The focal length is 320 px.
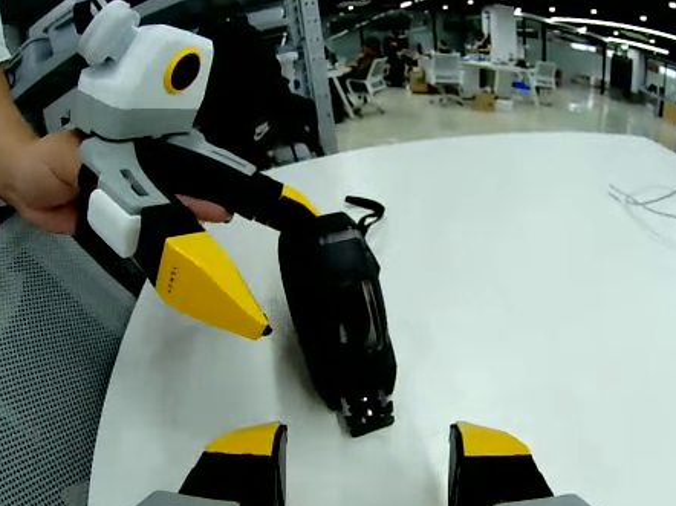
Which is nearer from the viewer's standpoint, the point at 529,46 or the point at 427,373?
the point at 427,373

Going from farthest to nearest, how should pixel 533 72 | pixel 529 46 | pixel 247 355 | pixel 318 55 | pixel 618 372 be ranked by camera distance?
pixel 529 46 > pixel 533 72 > pixel 318 55 > pixel 247 355 > pixel 618 372

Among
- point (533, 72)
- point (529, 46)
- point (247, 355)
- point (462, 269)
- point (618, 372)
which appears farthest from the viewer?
point (529, 46)

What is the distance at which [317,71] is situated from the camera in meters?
0.902

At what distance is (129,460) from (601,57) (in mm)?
6573

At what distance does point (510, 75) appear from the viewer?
323.1 centimetres

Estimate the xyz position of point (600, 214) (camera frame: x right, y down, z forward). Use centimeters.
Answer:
(29.3, -4.7, 27.6)

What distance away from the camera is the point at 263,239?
349 mm

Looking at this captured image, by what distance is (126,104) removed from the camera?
0.398 feet

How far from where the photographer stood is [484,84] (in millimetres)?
3480

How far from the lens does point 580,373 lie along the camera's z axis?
0.147m

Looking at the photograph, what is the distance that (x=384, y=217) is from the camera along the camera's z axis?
1.117 feet

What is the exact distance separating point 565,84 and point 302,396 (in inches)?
239.56

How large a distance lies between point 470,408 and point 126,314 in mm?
328

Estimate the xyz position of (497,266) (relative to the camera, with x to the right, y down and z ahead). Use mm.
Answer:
(131, 11, 244)

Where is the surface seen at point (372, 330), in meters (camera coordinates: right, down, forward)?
(0.016, 0.038, 0.153)

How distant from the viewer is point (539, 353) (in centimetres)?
16.9

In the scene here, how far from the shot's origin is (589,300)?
19.1 centimetres

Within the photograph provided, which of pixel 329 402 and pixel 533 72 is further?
pixel 533 72

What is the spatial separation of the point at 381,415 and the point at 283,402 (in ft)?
0.202

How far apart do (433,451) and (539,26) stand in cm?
621.6

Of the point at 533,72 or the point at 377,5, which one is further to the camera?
the point at 377,5

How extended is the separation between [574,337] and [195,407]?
25.9cm
